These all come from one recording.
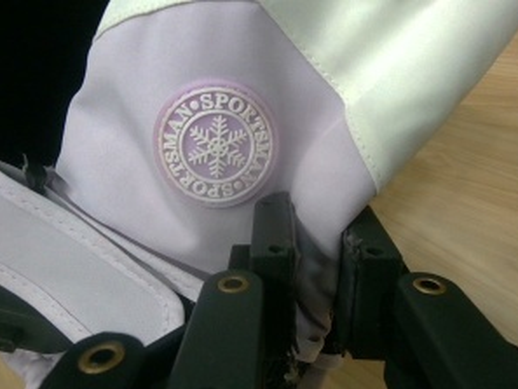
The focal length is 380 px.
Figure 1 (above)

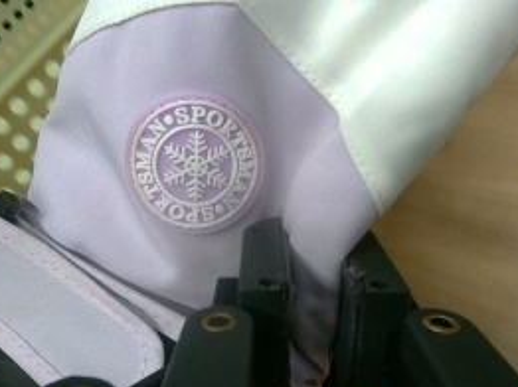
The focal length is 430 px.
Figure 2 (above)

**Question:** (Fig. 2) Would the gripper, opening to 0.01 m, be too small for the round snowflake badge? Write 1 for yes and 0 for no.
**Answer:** 1

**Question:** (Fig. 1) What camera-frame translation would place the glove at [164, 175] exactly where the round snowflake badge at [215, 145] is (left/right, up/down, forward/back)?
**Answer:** Right by 0.013 m; up by 0.007 m; back by 0.003 m.

